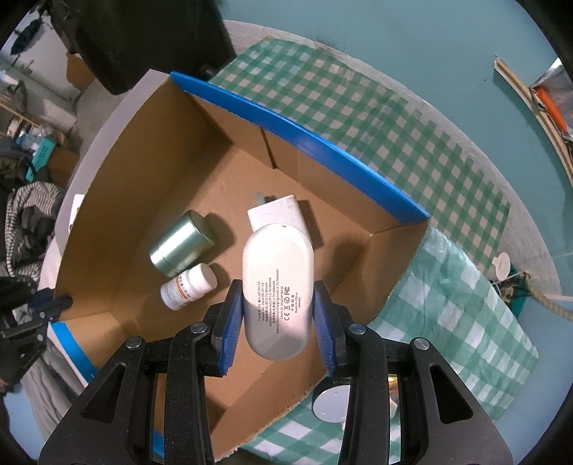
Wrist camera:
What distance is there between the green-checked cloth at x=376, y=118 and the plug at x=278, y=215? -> 22 in
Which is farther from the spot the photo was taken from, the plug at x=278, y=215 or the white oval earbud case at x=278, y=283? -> the plug
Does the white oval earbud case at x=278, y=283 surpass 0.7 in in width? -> yep
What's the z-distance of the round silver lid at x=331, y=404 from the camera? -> 7 in
